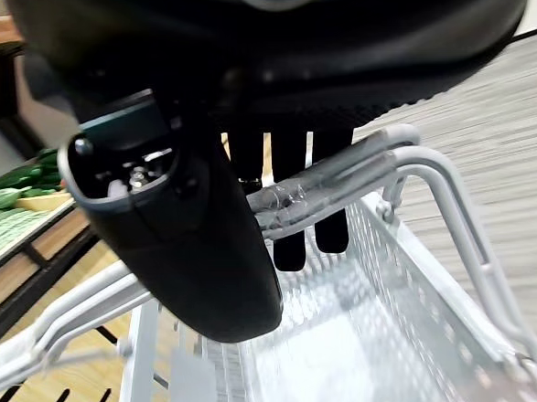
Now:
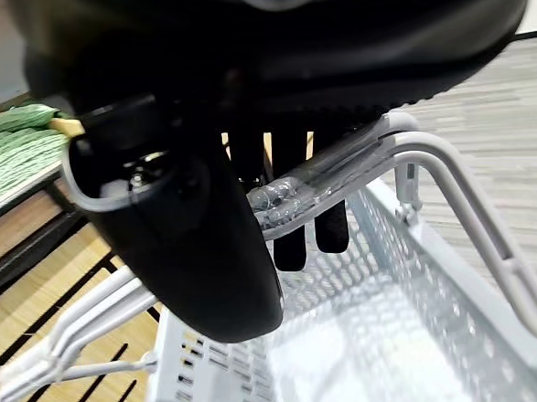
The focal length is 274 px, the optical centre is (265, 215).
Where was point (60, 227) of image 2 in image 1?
[38, 281]
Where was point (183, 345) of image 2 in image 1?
[157, 341]
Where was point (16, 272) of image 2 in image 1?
[3, 326]
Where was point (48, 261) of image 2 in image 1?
[29, 314]
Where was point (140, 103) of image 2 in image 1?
on the gripper
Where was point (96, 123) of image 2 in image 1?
on the gripper
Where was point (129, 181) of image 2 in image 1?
on the gripper
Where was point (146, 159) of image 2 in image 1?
on the gripper
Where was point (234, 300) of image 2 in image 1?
on the gripper
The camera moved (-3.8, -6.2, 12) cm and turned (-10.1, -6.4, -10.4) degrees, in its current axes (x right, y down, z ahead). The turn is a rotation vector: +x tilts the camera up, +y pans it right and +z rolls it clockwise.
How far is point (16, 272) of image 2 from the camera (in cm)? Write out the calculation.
In image 1: (3, 326)
Lens distortion: small
Without the rotation = (3, 326) rotated by (10.1, 6.4, 10.4) degrees = (55, 226)
Disparity in y = 226 − 272 = -46 px
Pixels from centre = 226 − 215 = 11 px
Depth = (focal length × move down − pixels from centre × move ahead) ÷ disparity = (274 × (-6.2) − 11 × 12) ÷ (-46) = (-1698.8 − 132) ÷ (-46) = -1830.8 ÷ (-46) = 39.8 cm
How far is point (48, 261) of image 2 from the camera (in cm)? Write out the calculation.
In image 1: (29, 314)
Lens distortion: small
Without the rotation = (29, 314) rotated by (10.1, 6.4, 10.4) degrees = (76, 221)
Disparity in y = 221 − 261 = -40 px
Pixels from centre = 221 − 215 = 6 px
Depth = (focal length × move down − pixels from centre × move ahead) ÷ disparity = (274 × (-6.2) − 6 × 12) ÷ (-40) = (-1698.8 − 72) ÷ (-40) = -1770.8 ÷ (-40) = 44.3 cm
